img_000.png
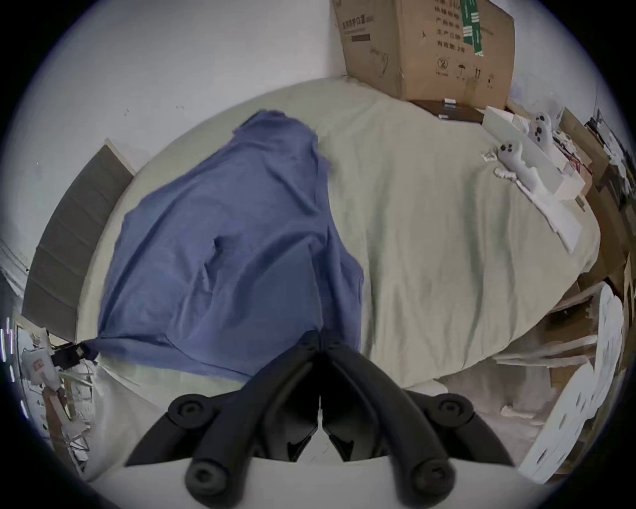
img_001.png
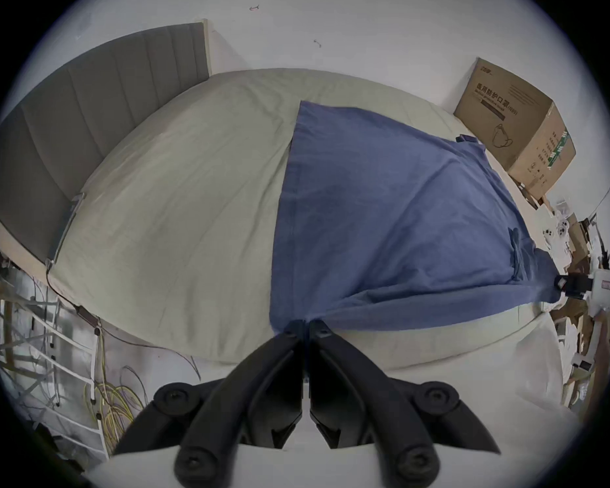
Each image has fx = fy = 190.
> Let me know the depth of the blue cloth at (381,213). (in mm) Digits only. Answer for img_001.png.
218
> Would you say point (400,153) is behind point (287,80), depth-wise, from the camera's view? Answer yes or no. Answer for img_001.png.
no
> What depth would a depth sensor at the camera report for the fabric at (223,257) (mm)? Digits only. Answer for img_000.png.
231
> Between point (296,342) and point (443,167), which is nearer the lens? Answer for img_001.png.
point (296,342)
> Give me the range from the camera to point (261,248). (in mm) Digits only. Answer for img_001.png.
187
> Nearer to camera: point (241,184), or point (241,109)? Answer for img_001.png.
point (241,184)
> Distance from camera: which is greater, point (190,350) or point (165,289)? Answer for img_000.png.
point (165,289)
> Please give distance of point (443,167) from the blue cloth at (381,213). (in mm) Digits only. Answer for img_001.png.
235
